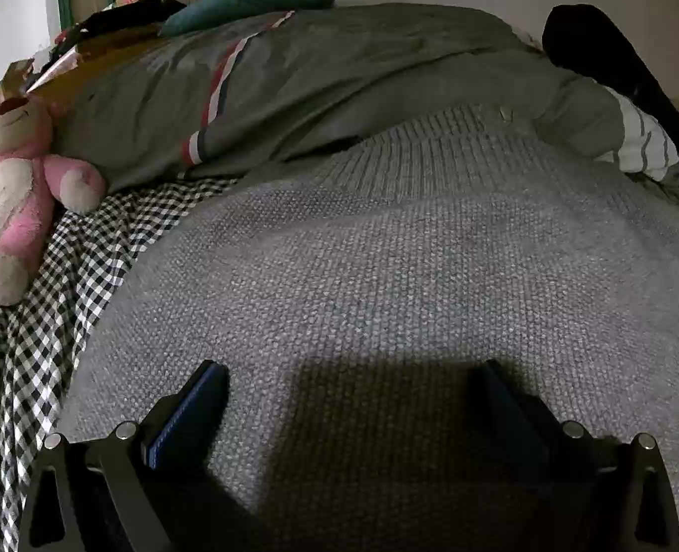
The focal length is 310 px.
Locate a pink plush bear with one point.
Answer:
(9, 200)

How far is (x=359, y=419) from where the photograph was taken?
0.086 meters

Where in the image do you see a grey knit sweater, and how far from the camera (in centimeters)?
(404, 261), 12.1 centimeters

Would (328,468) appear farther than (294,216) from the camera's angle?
No

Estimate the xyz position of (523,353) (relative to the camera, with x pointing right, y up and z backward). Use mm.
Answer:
(66, -28, -93)

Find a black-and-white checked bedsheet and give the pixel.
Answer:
[15,350]

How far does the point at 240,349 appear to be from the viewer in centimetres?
10.7

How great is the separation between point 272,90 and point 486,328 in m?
0.271

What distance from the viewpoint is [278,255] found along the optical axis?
0.133 metres

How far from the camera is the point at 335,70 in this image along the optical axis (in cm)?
24.1

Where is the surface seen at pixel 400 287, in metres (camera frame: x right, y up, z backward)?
(0.023, -0.004, -0.114)

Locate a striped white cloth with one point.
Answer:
(639, 141)

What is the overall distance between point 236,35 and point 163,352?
45.1 cm

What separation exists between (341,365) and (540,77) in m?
0.348

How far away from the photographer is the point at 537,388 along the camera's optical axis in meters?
0.085

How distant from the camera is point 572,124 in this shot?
0.221m

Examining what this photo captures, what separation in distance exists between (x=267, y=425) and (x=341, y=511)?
0.119 feet

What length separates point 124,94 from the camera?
0.947 ft

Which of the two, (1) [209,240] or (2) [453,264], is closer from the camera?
(2) [453,264]

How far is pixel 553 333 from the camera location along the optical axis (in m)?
0.094

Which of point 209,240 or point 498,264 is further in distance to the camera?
point 209,240

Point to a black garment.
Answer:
(604, 51)
